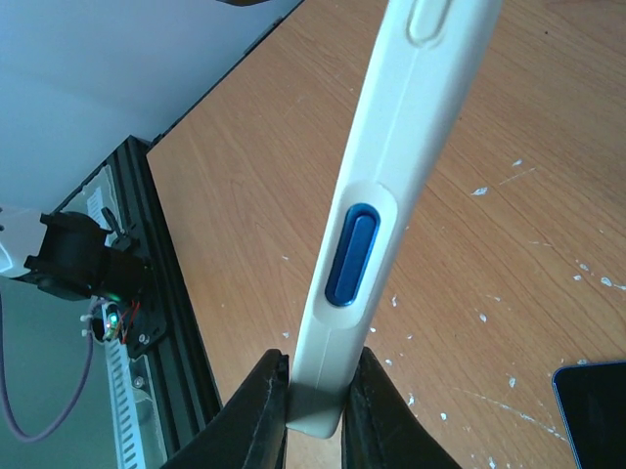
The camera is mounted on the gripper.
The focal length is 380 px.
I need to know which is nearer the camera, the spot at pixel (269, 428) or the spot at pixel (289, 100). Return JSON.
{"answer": "spot at pixel (269, 428)"}

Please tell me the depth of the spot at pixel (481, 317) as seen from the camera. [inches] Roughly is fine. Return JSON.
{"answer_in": 12}

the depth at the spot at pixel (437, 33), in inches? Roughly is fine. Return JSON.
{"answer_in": 2}

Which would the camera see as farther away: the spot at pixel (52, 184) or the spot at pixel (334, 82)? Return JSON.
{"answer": "spot at pixel (52, 184)"}

